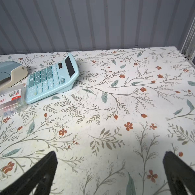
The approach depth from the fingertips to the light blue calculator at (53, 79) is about 20.9 cm.
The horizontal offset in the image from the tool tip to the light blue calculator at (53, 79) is 15.5 cm to the left.
